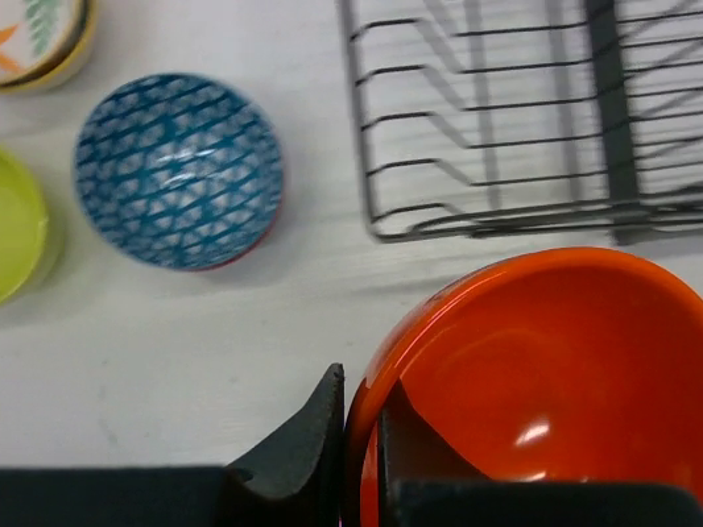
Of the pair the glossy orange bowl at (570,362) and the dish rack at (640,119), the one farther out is the dish rack.
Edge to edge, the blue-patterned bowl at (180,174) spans 118 millimetres.
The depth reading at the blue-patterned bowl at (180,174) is 345 millimetres.
